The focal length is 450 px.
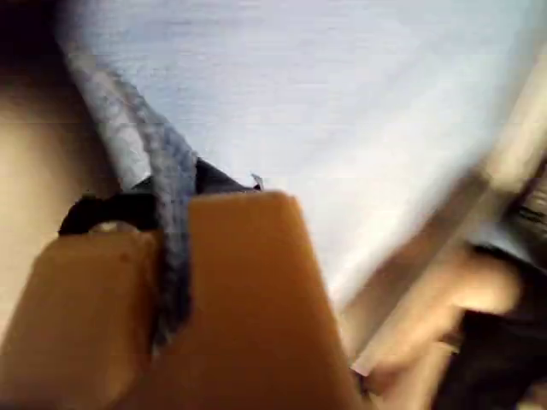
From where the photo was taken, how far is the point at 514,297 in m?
0.820

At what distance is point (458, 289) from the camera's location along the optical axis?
0.796m

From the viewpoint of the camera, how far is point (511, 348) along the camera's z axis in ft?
2.859
